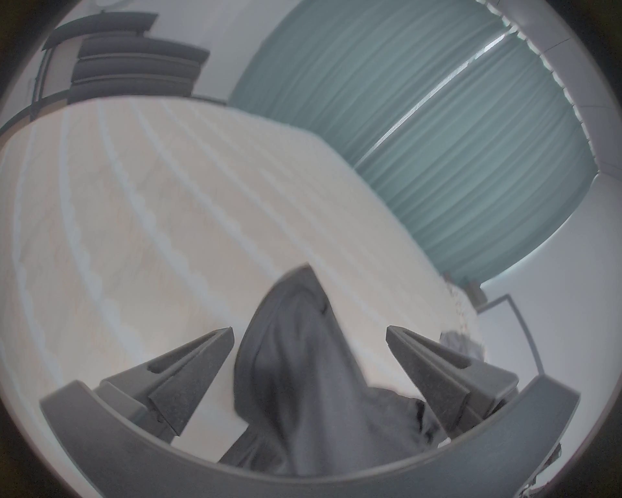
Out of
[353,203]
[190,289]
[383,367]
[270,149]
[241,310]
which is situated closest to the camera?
[190,289]

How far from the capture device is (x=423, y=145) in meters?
1.008

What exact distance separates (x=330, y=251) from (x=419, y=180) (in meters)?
1.307

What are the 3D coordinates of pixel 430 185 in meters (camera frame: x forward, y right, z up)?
(1.118, 0.958, 0.507)

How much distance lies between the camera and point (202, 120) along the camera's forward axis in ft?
0.953

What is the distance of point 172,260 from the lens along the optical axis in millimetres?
129

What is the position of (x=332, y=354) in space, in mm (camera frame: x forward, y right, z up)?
(169, 25, -119)

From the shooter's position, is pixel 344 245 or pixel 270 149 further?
pixel 270 149

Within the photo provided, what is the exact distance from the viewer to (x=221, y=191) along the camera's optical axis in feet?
0.708

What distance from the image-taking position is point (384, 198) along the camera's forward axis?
132.8 centimetres

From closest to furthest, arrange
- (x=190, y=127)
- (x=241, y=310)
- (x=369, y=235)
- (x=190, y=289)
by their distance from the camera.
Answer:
1. (x=190, y=289)
2. (x=241, y=310)
3. (x=190, y=127)
4. (x=369, y=235)

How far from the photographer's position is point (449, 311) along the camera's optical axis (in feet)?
2.312

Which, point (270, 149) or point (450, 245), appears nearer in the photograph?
point (270, 149)

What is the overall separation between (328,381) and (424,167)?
1497 mm

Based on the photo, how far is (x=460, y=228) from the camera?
1136 millimetres

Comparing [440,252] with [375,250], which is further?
[440,252]

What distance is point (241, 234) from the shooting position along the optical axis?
0.198m

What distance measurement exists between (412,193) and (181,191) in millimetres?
1489

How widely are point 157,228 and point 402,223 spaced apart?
1569 mm

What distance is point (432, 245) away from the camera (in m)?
1.309

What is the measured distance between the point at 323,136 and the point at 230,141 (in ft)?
4.187

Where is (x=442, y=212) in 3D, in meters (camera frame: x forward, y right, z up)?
(1.157, 1.099, 0.306)

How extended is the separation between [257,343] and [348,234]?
1.023 ft
